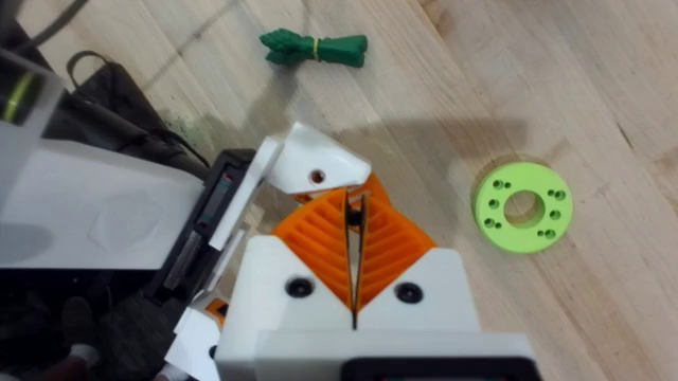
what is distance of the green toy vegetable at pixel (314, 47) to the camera 360 millimeters
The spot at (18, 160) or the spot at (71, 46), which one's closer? The spot at (18, 160)
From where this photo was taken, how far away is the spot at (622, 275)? 384 millimeters
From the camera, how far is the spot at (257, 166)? 212 millimeters
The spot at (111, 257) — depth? 186 millimeters
